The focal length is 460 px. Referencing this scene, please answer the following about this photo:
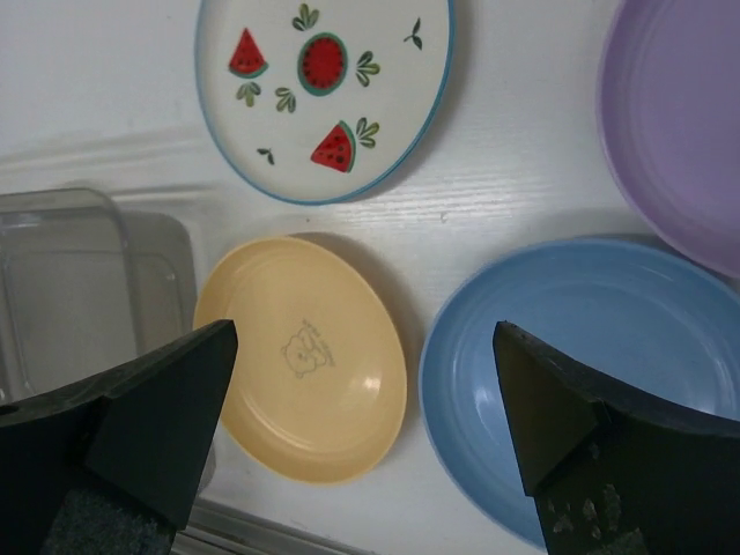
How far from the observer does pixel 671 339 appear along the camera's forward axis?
256mm

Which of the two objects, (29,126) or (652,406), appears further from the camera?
(29,126)

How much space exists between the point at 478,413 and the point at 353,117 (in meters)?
0.23

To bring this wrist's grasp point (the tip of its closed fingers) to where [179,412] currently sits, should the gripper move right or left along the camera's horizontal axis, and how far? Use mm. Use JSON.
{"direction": "left", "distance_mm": 42}

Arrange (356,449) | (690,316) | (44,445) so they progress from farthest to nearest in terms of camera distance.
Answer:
(356,449), (690,316), (44,445)

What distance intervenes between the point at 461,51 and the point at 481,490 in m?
0.29

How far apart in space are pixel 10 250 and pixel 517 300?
59.4 cm

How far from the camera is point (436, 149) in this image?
0.30 metres

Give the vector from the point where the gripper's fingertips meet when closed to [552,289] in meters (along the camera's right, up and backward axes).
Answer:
(0.111, 0.010, -0.129)

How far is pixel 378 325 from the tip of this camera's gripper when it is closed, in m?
0.19

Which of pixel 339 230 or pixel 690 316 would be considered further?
pixel 339 230

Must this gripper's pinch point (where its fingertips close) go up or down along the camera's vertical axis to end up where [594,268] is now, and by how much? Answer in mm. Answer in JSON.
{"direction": "up", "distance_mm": 22}

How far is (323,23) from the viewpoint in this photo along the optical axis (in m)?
0.32

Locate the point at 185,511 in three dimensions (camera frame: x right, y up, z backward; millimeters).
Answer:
(-49, -60, -113)

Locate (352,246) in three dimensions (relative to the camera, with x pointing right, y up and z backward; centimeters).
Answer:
(-2.1, 2.0, -34.0)

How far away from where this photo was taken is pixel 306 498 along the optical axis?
1.319ft

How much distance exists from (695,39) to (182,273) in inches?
16.28

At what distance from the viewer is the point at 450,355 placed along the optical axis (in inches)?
12.13

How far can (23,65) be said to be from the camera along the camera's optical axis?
1.563ft

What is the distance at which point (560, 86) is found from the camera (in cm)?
26.2

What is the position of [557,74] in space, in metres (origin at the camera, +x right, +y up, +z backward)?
(0.103, 0.116, -0.262)

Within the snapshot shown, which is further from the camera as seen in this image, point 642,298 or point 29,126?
point 29,126

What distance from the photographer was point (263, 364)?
396 mm

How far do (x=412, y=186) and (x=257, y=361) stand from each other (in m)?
0.21

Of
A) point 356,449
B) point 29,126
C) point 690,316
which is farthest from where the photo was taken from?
point 29,126

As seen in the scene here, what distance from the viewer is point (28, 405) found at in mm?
80
